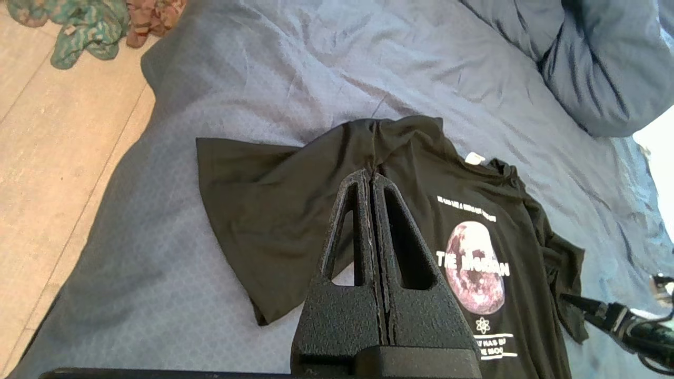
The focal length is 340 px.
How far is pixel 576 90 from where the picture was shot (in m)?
0.889

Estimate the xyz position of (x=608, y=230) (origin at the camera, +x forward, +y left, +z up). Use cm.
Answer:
(88.7, -71.2, -9.4)

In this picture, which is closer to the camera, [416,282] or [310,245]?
[416,282]

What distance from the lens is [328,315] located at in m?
0.078

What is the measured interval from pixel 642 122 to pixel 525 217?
65.5 centimetres

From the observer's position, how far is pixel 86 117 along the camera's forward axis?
83.7 cm

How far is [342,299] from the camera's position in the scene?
0.267 feet

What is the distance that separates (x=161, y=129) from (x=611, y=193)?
1130mm

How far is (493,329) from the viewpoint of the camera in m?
0.486

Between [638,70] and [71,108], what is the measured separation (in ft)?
4.604

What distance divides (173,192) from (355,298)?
0.286m

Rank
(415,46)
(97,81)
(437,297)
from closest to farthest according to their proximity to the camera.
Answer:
(437,297) → (415,46) → (97,81)

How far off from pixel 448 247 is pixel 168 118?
392 mm

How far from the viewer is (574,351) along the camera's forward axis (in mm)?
609

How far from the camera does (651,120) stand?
37.28 inches

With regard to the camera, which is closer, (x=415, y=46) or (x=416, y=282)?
(x=416, y=282)

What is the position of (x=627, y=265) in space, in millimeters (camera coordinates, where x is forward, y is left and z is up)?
(882, -760, -184)

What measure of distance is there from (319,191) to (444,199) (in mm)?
219

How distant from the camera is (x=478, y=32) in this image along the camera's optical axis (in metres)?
0.763

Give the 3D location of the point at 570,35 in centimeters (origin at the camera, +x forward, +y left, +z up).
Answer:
(84.6, -58.6, 40.1)

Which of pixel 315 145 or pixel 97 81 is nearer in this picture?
pixel 315 145

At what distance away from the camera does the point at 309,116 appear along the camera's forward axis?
1.341ft

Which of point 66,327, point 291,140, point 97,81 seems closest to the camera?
point 66,327
